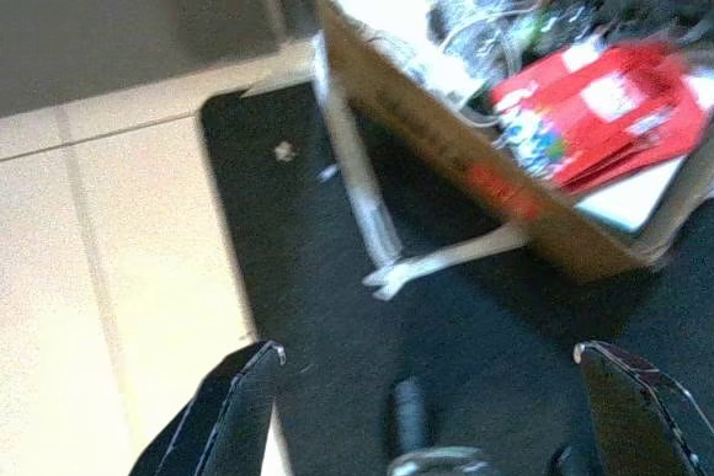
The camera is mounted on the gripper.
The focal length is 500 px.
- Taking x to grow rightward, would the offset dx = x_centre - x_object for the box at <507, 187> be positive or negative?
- Negative
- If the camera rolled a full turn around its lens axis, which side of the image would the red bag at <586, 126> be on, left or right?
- Right
